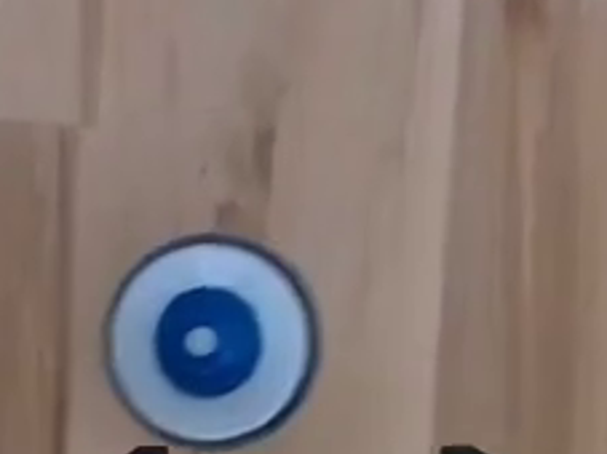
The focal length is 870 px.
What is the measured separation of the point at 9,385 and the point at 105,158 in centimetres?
6.0

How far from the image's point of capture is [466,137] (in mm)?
219

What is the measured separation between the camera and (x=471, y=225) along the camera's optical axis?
0.216 meters

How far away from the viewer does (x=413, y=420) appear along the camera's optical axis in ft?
0.681

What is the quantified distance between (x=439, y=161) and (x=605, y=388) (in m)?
0.068

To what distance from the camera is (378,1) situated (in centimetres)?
22.3

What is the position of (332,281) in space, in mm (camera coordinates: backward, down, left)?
(-211, 14, -7)

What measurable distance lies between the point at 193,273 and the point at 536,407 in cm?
12.4

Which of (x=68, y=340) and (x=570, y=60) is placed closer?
(x=68, y=340)

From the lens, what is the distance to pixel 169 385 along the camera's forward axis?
0.361 ft

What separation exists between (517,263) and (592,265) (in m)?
0.018

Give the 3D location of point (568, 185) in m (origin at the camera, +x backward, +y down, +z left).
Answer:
(-0.220, -0.009, -0.064)

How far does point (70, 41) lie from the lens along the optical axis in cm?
21.5

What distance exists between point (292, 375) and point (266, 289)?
0.012 meters

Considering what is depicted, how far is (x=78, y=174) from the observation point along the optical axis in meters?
0.210

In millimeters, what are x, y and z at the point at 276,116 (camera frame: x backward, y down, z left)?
(-217, -27, 7)

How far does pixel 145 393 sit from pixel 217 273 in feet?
0.062

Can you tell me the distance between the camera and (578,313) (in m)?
0.215

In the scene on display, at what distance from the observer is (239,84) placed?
0.217m
